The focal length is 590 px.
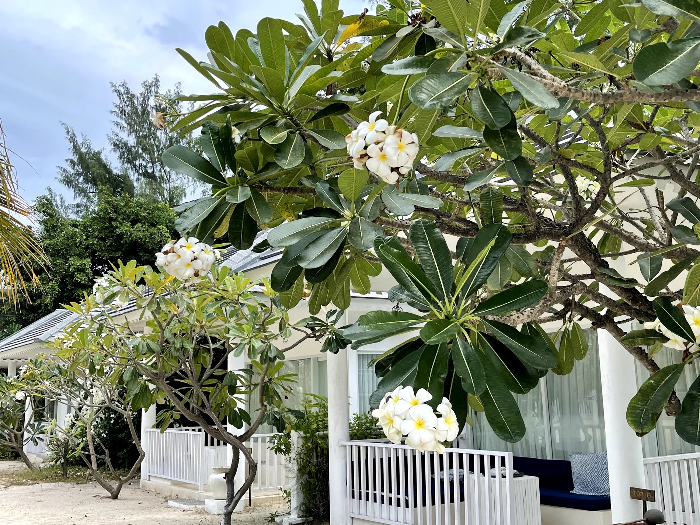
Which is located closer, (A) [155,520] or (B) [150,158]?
(A) [155,520]

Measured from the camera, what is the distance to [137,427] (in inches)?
523

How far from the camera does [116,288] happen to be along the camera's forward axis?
5914 millimetres

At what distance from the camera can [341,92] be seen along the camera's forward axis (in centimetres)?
224

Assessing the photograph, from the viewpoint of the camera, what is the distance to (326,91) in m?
1.92

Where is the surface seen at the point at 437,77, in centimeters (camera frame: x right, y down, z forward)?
(17, -36, 116)

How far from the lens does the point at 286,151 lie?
4.96ft

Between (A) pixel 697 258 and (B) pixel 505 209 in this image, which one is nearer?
(A) pixel 697 258

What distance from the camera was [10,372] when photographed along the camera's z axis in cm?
1961

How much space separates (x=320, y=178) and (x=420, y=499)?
16.0 feet

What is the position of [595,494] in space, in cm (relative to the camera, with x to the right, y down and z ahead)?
(259, 244, 618)

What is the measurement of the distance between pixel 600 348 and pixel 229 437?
4.26 m

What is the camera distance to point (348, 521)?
6674 millimetres

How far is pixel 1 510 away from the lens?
9.38 meters

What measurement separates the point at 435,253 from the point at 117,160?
30.5m

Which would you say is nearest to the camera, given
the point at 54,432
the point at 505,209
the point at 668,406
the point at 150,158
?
the point at 668,406

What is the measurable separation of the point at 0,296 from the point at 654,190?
4.50m

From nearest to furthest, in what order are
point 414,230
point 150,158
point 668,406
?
point 414,230
point 668,406
point 150,158

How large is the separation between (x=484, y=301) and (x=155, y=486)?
37.3 ft

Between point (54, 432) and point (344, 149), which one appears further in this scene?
point (54, 432)

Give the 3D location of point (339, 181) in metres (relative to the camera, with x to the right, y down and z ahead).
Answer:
(-0.02, -0.20, 1.44)

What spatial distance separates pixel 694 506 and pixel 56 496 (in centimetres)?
1020

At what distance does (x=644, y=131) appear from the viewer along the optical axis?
6.75 ft
